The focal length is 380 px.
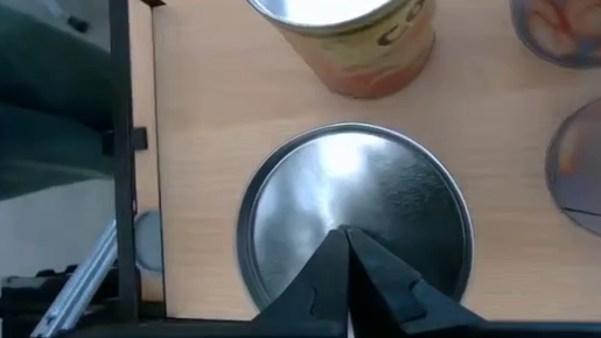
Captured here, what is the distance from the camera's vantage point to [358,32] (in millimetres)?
115

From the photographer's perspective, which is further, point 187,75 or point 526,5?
point 187,75

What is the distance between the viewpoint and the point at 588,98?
17.2cm

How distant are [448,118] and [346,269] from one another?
137 millimetres

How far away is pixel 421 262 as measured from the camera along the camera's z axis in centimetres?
11.2

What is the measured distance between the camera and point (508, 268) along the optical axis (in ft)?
0.587

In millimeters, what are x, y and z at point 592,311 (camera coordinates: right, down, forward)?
(136, 67, 168)

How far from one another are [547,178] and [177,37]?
0.715ft

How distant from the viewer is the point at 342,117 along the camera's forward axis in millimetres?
204

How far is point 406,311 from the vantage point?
0.201ft

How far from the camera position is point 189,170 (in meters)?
0.229

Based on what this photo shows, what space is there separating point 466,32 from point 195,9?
155mm

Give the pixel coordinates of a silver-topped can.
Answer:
(350, 219)

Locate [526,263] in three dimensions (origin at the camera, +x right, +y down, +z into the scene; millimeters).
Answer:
(109, 46, 177)

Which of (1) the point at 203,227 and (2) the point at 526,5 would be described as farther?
(1) the point at 203,227

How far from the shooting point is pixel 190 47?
232 millimetres

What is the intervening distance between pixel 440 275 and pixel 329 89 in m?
0.120
